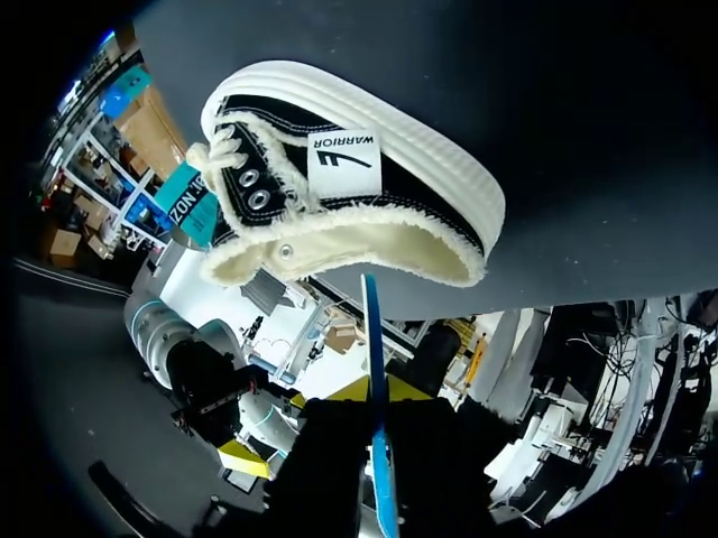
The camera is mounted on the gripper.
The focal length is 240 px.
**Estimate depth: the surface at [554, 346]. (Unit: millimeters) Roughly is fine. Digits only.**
933

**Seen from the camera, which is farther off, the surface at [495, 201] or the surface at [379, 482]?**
surface at [495, 201]

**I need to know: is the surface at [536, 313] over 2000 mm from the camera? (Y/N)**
N

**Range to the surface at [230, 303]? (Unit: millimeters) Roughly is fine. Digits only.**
2988

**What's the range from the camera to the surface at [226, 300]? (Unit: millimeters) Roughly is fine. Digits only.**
2979

